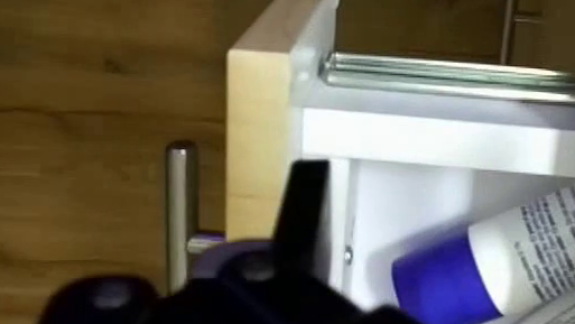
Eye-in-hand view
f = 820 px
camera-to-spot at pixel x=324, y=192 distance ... 14cm
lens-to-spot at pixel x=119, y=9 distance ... 106cm
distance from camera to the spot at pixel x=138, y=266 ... 120cm
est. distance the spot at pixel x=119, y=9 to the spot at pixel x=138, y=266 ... 36cm
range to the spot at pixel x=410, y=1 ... 99cm
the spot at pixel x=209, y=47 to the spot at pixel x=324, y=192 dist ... 93cm
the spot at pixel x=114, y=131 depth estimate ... 112cm
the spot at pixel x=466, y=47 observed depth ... 100cm
